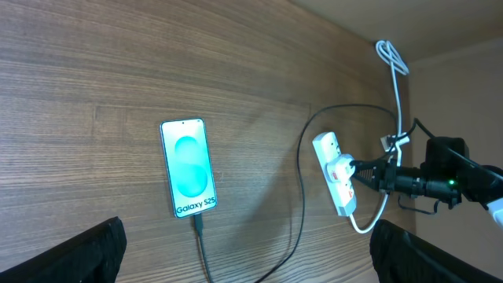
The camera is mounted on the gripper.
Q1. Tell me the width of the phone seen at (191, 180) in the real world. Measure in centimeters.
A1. Somewhere near 6.7 cm.

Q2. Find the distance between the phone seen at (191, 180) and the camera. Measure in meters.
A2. 0.386 m from the camera.

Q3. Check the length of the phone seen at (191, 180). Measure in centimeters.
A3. About 14.2 cm.

